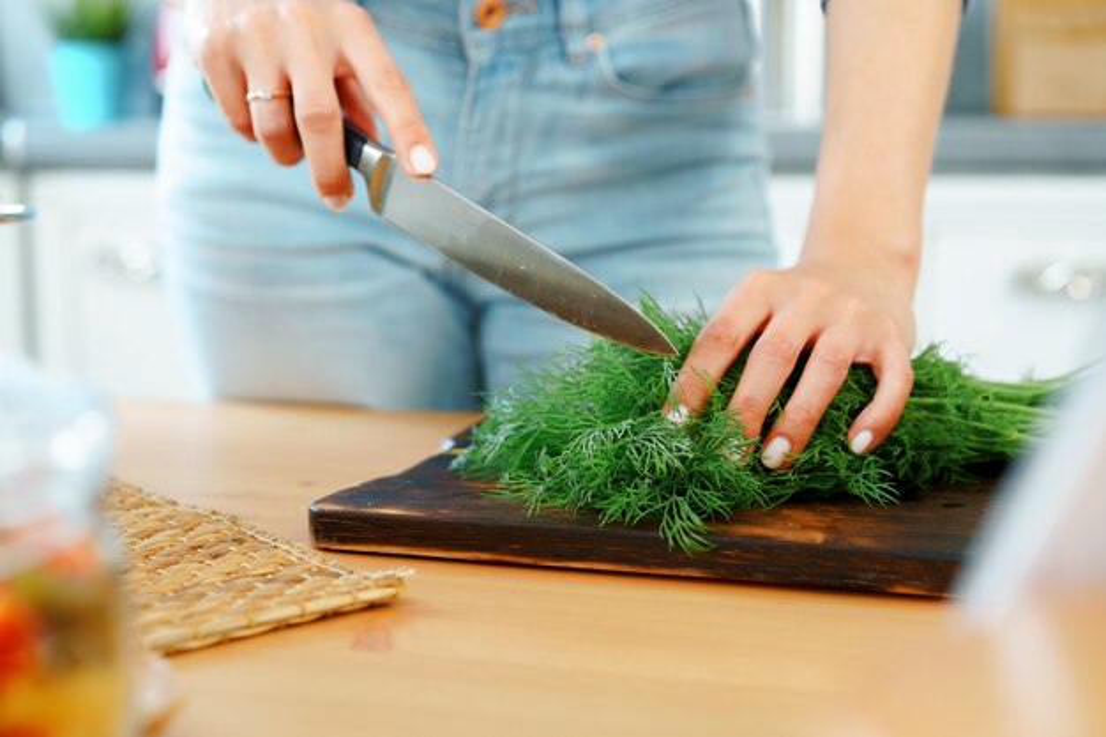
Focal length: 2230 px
estimated depth of the dark stained cutting board at (x=739, y=550): 1.08 m
3D dist the bunch of fresh dill at (x=707, y=453) to the woven placemat at (x=225, y=573): 0.25 m
the woven placemat camera distance: 1.05 m
nearest pick (the bunch of fresh dill, the point at (x=101, y=15)): The bunch of fresh dill
depth of the point at (x=693, y=587): 1.08 m
